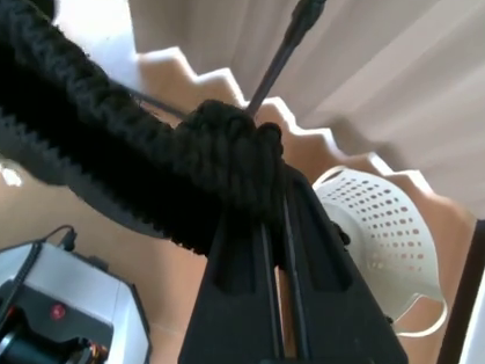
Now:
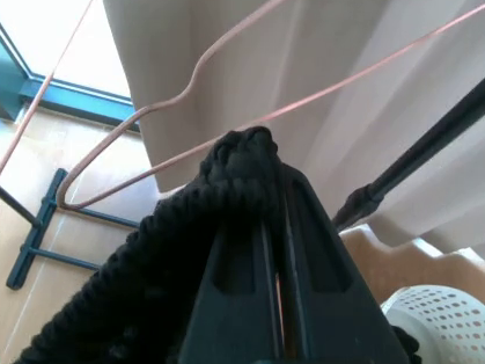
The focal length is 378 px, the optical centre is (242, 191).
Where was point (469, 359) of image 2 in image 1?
[388, 255]
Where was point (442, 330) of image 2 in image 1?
[373, 230]
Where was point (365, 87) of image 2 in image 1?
out of view
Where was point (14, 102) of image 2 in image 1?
out of view
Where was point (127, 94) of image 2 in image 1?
out of view
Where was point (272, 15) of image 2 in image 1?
out of view
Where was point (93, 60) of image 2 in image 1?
out of view
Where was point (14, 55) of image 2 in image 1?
out of view
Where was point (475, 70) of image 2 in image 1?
out of view
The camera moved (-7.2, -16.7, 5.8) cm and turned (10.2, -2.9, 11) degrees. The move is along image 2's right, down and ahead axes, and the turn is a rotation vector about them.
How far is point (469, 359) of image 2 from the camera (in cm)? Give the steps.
Match in image 1: (388, 255)
Lens distortion: small
Corrected for the turn = (388, 255) rotated by (-10.2, 2.9, -11) degrees = (434, 295)
Disparity in y = 295 − 359 = -64 px
Pixels from centre = 295 − 191 = 104 px
Depth = (focal length × move down − pixels from centre × move ahead) / disparity = (378 × (-16.7) − 104 × 5.8) / (-64) = (-6312.6 − 603.2) / (-64) = -6915.8 / (-64) = 108.1 cm
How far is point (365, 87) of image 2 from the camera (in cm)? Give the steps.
Match in image 1: out of view, so can't triangulate
Depth by eye ≈ 65.7 cm
